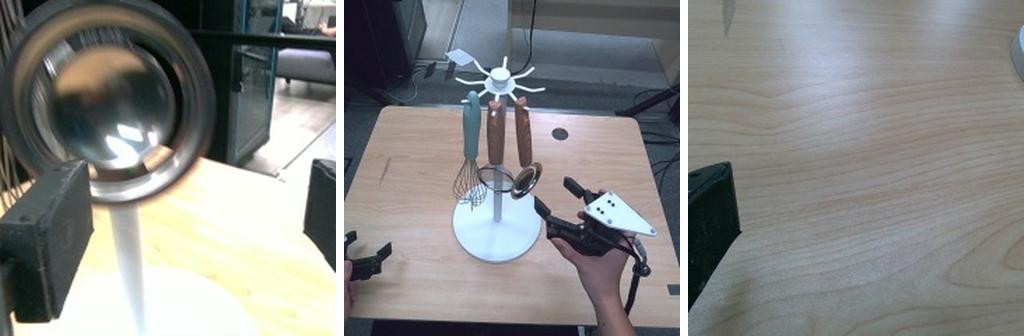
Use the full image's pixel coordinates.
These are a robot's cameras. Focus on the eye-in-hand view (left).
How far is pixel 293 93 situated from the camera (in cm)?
334.4

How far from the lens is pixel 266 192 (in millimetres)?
536

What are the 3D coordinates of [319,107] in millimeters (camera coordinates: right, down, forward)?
(1330, -531, 2946)

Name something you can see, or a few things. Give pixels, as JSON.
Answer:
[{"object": "metal ring", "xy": [195, 94]}]

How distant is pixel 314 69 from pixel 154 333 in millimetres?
3071

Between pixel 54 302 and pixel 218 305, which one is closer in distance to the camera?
pixel 54 302

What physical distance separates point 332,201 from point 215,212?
406mm

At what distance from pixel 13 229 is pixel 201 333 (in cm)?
28.1

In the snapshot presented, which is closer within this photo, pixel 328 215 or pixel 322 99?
pixel 328 215

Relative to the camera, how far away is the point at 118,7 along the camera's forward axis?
15.6cm

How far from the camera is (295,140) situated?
7.650 ft

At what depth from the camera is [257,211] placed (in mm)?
491

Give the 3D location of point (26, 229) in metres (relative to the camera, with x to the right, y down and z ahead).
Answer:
(-0.028, 0.012, 0.068)

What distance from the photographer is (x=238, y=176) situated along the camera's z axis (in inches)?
22.98

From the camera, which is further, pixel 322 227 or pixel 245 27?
pixel 245 27

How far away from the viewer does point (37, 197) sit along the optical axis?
0.261 feet

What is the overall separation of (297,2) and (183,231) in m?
4.541

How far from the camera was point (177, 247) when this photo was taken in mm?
428
